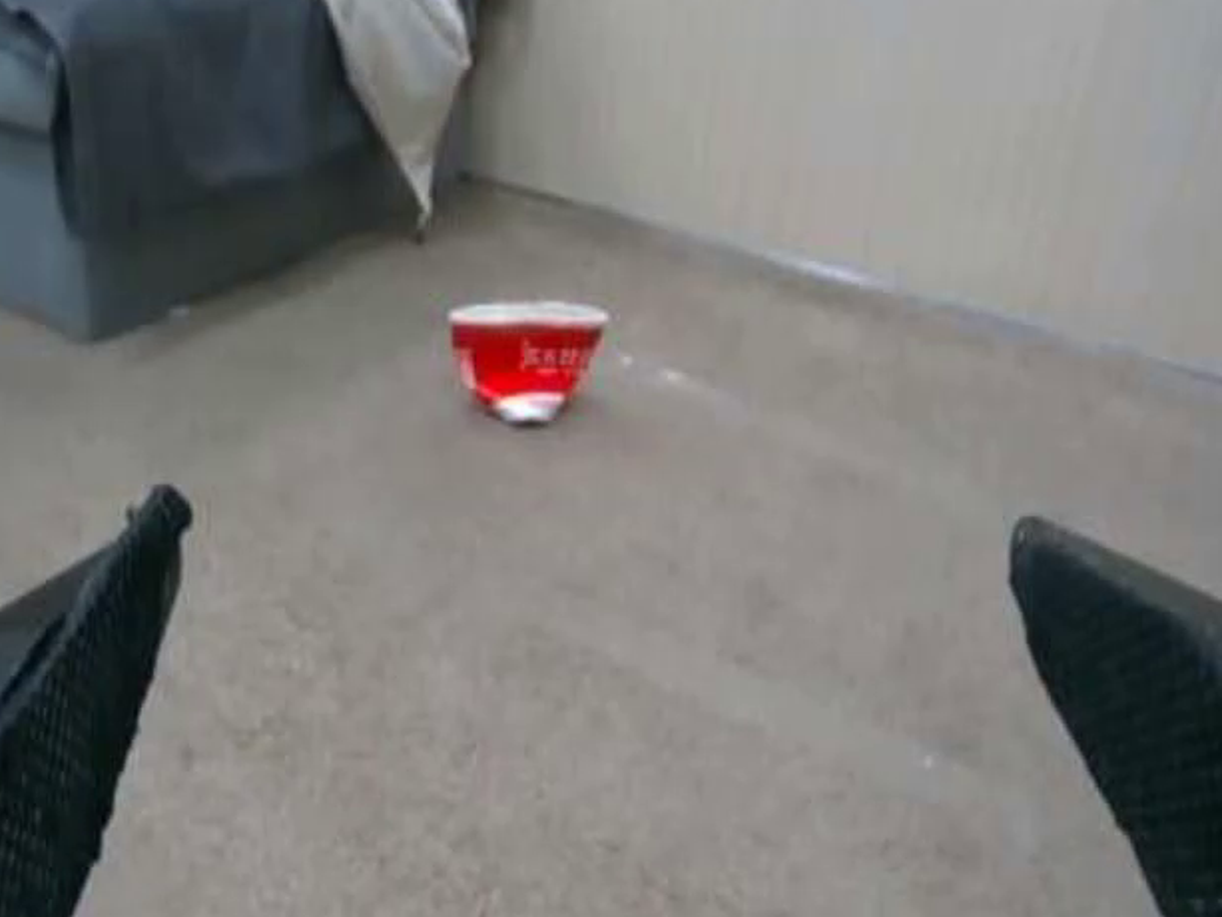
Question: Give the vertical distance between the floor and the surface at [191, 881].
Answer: 0.0cm.

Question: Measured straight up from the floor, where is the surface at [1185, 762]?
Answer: 32.8cm.

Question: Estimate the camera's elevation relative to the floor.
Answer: 38.1cm.

